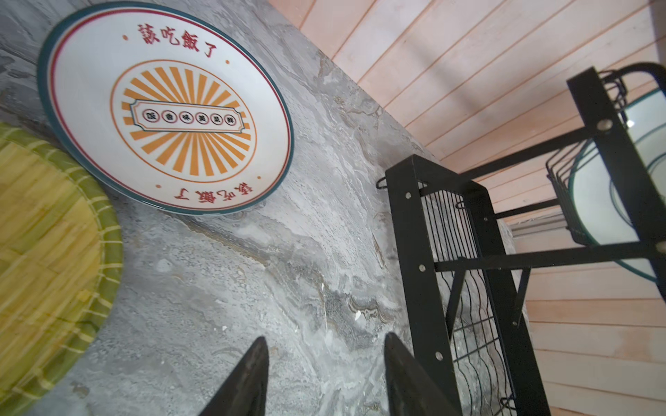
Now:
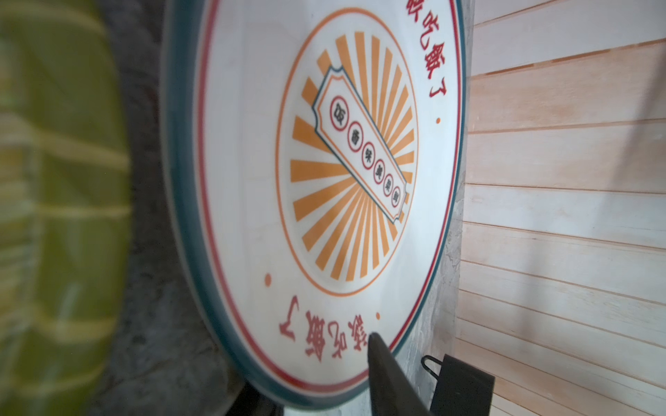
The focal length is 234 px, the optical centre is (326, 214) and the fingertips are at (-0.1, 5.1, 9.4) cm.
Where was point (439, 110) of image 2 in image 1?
[222, 57]
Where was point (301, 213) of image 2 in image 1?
[164, 161]
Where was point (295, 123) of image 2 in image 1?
[131, 135]
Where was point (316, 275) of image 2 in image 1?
[194, 178]
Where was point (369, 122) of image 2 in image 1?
[173, 105]
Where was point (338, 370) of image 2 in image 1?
[230, 203]
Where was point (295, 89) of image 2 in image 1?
[121, 124]
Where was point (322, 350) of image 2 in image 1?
[213, 200]
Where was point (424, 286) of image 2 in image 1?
[288, 148]
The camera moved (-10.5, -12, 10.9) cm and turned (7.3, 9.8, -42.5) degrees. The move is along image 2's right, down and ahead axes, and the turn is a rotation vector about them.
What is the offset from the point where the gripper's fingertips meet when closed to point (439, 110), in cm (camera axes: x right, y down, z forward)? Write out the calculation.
Same point in image 1: (222, 57)
Lens distortion: small, but non-square pixels can throw off triangulation
Depth by eye ≈ 15.8 cm
Right of the camera ≈ 7.7 cm
Down from the camera ≈ -6.6 cm
From the fingertips = (right, down, depth) - fingertips = (7.7, -6.6, 15.8) - (-0.1, 5.1, 9.4) = (7.8, -11.7, 6.4) cm
Between the fingers? no
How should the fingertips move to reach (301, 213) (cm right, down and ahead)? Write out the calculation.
Same point in image 1: (164, 161)
Lens distortion: small
Corrected for the turn = (164, 161) rotated by (-7.3, -9.8, 42.5) degrees = (189, 69)
Disparity in y = 69 - 213 = -144 px
Pixels from centre = 69 - 214 = -145 px
Depth = (focal length · move down - pixels from centre · move ahead) / disparity = (234 · (-12) - (-145) · 10.9) / (-144) = (-2808 - (-1580.5)) / (-144) = -1227.5 / (-144) = 8.5 cm
Right of the camera = (x - centre x) · depth / focal length = (301 - 326) · 8.5 / 234 = -0.9 cm
Down from the camera = (y - centre y) · depth / focal length = (213 - 214) · 8.5 / 234 = 0.0 cm
From the fingertips = (right, down, depth) - fingertips = (-0.9, 0.0, 8.5) - (-0.1, 5.1, 9.4) = (-0.8, -5.1, -0.9) cm
Between the fingers? no
